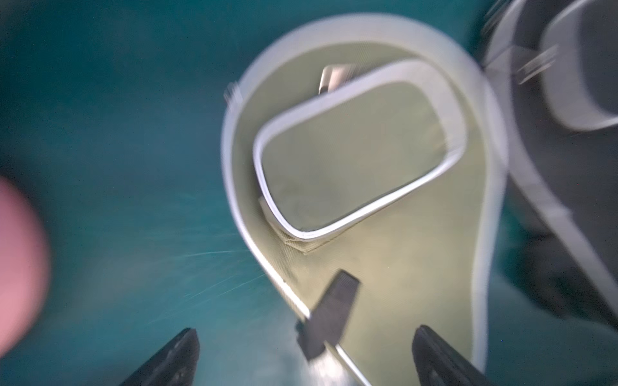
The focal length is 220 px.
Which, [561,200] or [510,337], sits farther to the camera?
[510,337]

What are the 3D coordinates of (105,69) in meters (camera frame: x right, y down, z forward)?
(-0.152, -0.097, 0.164)

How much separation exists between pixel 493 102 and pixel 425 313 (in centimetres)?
16.6

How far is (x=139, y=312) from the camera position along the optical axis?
17.5 cm

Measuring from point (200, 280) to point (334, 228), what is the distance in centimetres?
11.4

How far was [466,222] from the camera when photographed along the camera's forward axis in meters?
0.17

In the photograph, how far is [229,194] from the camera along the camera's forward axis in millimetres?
171

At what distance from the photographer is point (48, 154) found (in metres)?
0.17

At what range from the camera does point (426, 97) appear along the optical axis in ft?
0.55

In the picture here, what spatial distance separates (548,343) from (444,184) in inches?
6.38

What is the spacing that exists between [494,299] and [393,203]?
11.7cm

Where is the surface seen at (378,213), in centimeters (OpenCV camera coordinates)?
(5.8, 0.6, 17.2)

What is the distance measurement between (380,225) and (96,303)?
237 mm

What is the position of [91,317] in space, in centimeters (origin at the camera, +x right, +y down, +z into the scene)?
(-17.3, 8.4, 17.4)

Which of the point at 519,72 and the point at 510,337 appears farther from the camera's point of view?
the point at 510,337

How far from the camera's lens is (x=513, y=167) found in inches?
6.36

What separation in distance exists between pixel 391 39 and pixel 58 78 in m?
0.26

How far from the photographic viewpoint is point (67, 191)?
0.549 feet

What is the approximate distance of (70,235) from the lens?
169 mm

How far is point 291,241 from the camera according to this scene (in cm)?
17.2
